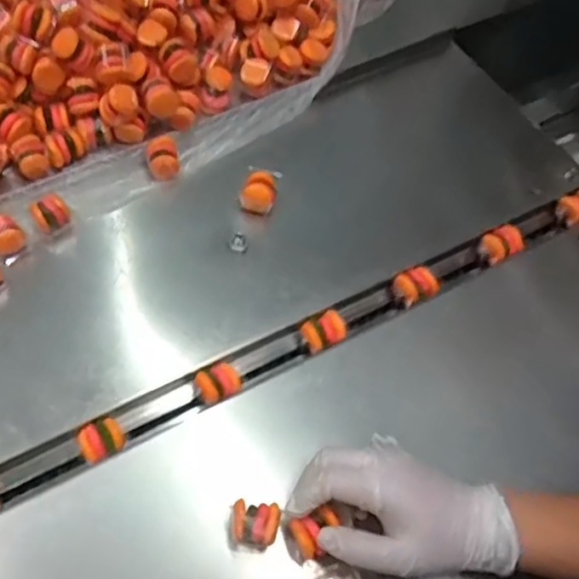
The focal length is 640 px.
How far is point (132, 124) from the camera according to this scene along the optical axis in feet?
1.965

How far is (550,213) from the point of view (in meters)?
0.681

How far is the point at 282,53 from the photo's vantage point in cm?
67.0

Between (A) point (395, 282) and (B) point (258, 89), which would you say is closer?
(A) point (395, 282)

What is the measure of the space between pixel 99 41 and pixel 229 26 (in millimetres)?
159

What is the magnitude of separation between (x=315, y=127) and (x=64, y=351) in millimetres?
388

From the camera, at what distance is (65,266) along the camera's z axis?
0.580 metres

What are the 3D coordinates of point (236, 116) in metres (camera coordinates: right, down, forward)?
(-0.055, -0.174, 0.655)

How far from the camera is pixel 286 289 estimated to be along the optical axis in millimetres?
569

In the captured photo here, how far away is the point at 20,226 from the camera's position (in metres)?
0.575

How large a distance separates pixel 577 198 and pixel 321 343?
1.014ft

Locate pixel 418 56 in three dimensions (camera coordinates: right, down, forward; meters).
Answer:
(0.139, -0.255, 0.738)

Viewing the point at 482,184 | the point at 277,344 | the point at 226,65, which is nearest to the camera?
the point at 277,344

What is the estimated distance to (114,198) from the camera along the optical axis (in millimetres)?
592

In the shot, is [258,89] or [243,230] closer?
[243,230]

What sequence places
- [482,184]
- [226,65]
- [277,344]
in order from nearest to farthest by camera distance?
[277,344], [226,65], [482,184]

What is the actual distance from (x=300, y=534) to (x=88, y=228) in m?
0.336

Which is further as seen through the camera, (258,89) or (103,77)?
(258,89)

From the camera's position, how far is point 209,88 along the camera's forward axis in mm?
642

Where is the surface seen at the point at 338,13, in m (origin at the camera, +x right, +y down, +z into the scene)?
(0.049, -0.287, 0.692)

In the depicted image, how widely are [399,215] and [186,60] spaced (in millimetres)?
354

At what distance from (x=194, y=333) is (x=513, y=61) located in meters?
0.641

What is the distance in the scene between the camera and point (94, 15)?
0.572 metres
